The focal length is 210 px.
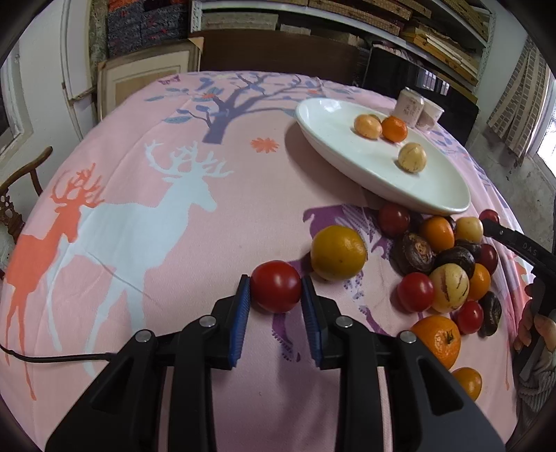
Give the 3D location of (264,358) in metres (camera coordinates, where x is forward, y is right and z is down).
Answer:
(0.107, -0.006, 0.074)

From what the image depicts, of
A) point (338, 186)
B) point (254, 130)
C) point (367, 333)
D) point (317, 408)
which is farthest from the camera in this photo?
point (254, 130)

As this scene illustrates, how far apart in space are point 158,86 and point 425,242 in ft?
1.86

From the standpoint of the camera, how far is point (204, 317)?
0.260 ft

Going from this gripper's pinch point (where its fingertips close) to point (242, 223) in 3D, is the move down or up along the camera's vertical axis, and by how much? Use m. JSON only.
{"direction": "up", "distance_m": 0.039}

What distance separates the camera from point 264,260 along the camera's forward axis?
0.480 ft

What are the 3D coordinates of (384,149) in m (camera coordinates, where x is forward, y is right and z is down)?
(0.265, 0.160, -0.116)

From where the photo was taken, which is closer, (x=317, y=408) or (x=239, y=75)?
(x=317, y=408)

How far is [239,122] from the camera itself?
261 mm

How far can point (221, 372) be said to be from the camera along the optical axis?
0.10m

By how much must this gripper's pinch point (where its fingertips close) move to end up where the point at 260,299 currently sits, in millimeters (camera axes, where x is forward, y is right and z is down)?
(-17, -8, 4)

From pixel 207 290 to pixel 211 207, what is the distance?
0.07 metres

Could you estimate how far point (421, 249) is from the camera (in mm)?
145

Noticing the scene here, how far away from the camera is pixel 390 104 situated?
0.49 metres

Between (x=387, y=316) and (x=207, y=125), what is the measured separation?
0.29m

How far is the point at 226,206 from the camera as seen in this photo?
6.72 inches

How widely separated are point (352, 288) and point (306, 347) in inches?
2.16

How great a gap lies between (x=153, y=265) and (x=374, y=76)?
328.3 centimetres

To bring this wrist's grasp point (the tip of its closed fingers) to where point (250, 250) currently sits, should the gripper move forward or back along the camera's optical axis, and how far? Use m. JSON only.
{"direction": "forward", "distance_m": 0.019}

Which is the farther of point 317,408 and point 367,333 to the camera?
point 317,408

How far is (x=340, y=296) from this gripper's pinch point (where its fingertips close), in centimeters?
4.7

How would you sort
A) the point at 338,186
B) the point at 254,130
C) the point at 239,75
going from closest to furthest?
the point at 338,186 < the point at 254,130 < the point at 239,75

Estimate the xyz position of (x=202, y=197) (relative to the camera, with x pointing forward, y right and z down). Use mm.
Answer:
(172, -61, -27)

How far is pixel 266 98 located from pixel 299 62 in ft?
2.73

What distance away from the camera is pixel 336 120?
11.24 inches

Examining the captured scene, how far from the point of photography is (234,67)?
84.6cm
